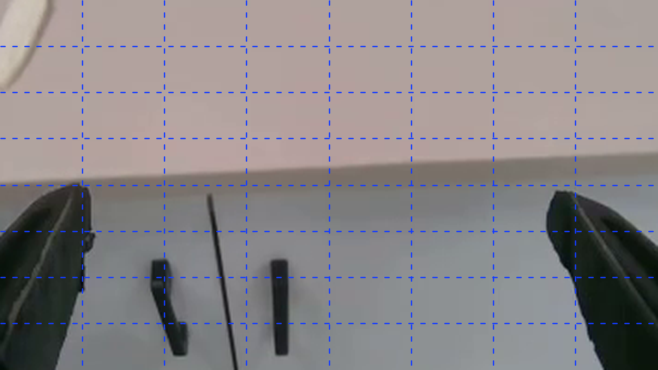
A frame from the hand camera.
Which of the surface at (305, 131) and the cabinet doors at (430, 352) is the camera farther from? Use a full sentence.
Comparing how far the surface at (305, 131) and the cabinet doors at (430, 352) are from the camera, the farther is the cabinet doors at (430, 352).
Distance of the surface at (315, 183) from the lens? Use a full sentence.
Looking through the camera, the surface at (315, 183) is about 14.1 inches away.
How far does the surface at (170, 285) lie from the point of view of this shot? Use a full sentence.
Seen from the camera, the surface at (170, 285) lies at a depth of 16.7 inches.
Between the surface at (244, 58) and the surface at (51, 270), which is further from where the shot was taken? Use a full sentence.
Of the two, the surface at (51, 270) and the surface at (244, 58), the farther is the surface at (244, 58).
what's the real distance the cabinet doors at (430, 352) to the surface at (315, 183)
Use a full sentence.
The vector from the cabinet doors at (430, 352) to the surface at (315, 183) has a length of 9.7 inches.
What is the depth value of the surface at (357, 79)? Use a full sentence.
In camera coordinates, the surface at (357, 79) has a depth of 16.1 inches.
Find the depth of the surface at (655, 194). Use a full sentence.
In this image, the depth of the surface at (655, 194) is roughly 15.8 inches.
